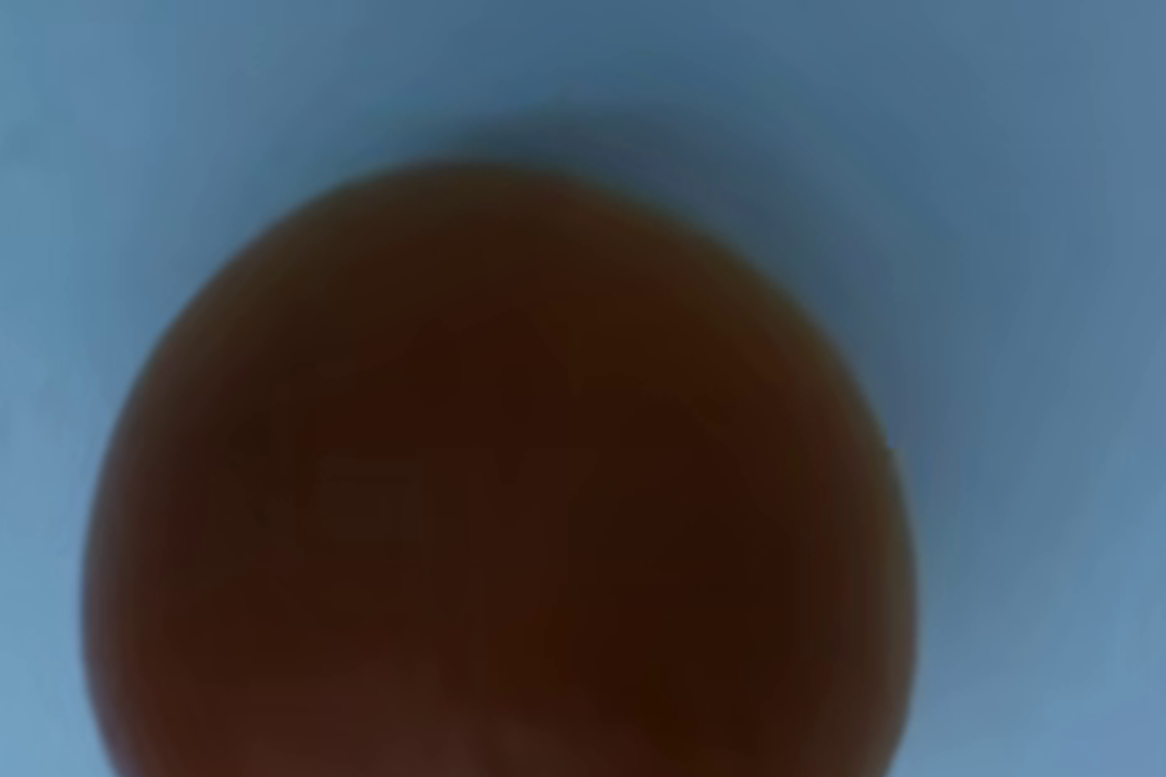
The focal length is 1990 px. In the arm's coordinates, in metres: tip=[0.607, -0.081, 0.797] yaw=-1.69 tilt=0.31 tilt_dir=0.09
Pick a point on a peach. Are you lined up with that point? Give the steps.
Peach: pixel (506, 562)
Going straight down, the gripper lands at: (434, 625)
Error right in the image ≈ 0.005 m
Error up in the image ≈ 0.004 m
Image right, in the arm's axes = (cos(yaw), sin(yaw)) = (cos(-1.69), sin(-1.69)) = (-0.119, -0.993)
Image up, in the arm's axes = (-sin(yaw), cos(yaw)) = (0.993, -0.119)
Move = error right · image right + error up · image up = 0.005 · (-0.119, -0.993) + 0.004 · (0.993, -0.119) = (0.003, -0.005) m
New position = tip + move = (0.607, -0.081) + (0.003, -0.005) = (0.610, -0.086) m
Distance to move = √(0.003² + (-0.005)²) = 0.006 m
Lined up (within 0.02 m)? 0.006 < 0.02, so yes
